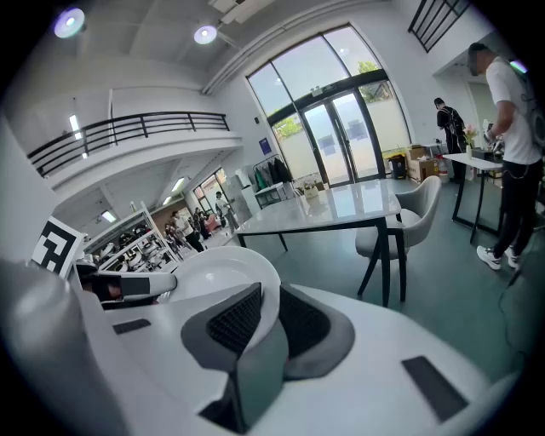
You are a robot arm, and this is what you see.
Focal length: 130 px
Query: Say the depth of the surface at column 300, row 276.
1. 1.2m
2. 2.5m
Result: 1
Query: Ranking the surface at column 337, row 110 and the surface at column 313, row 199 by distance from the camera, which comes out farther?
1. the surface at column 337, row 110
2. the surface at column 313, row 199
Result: 1
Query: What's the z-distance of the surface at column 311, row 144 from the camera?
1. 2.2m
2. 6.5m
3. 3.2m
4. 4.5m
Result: 3
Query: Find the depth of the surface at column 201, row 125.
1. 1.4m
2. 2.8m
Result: 2
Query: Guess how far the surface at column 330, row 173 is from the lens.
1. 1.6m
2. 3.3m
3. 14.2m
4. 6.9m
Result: 2
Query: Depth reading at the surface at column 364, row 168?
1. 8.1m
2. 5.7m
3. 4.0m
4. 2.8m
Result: 4
